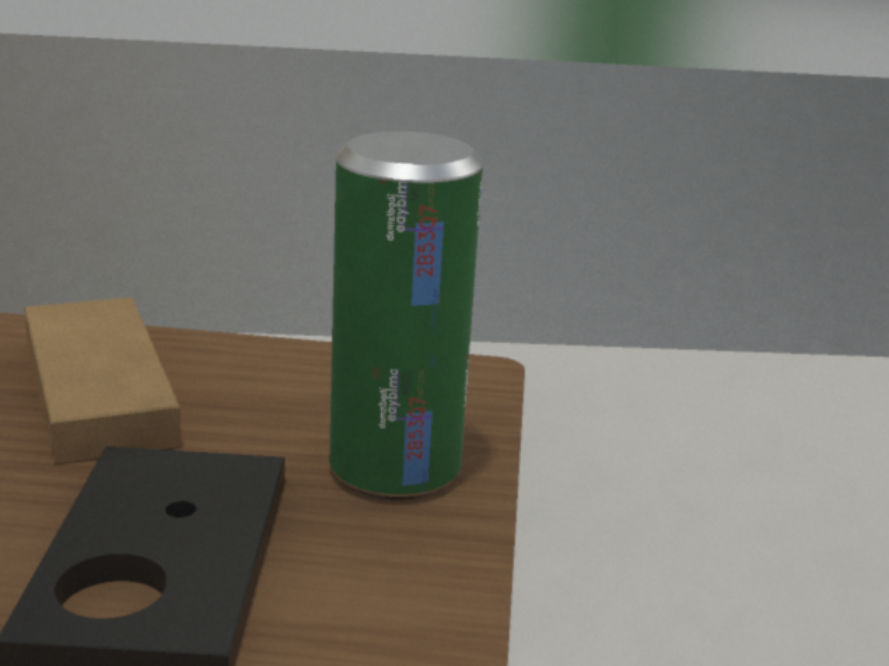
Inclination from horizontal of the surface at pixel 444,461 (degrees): 90
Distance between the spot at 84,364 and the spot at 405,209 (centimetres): 18.1
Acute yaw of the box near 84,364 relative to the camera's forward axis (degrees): 24
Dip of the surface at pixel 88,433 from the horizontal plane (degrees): 90
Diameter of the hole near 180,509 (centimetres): 1.1
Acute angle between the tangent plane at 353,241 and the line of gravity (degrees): 0
